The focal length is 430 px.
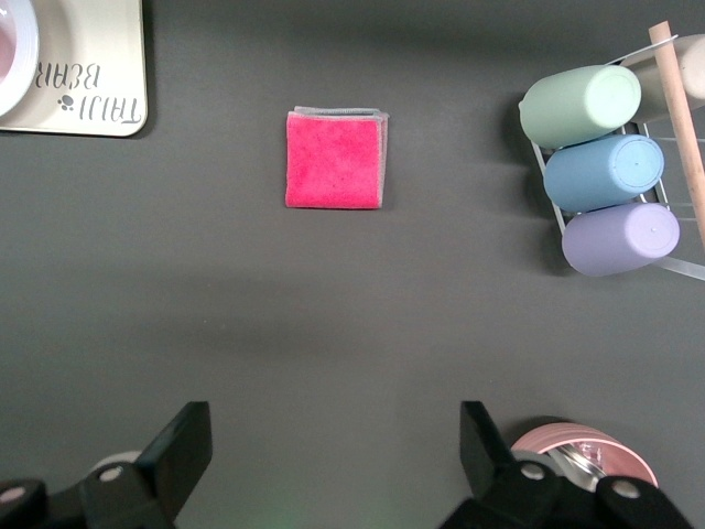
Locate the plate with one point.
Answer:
(14, 54)

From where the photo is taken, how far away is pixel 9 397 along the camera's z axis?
63.0cm

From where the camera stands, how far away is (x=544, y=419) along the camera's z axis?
0.606m

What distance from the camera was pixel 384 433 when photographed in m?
0.621

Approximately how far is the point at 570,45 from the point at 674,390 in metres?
0.484

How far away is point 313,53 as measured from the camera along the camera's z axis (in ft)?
1.686

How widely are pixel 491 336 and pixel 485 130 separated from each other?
0.272m

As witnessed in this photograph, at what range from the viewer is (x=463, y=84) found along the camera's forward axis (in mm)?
515

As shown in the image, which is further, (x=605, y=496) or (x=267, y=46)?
(x=267, y=46)

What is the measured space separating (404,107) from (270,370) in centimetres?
39.8

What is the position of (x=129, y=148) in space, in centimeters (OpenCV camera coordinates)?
(-29.3, -15.3, 54.8)

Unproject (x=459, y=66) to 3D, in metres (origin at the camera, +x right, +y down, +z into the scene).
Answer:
(0.126, -0.240, 0.511)

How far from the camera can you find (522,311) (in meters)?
0.574

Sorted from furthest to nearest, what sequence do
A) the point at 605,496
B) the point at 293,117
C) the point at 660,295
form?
the point at 660,295
the point at 293,117
the point at 605,496

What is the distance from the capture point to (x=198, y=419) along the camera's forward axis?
139mm

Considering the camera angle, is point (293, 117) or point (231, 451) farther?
point (231, 451)

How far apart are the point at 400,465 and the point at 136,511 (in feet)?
1.993

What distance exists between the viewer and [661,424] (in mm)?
602
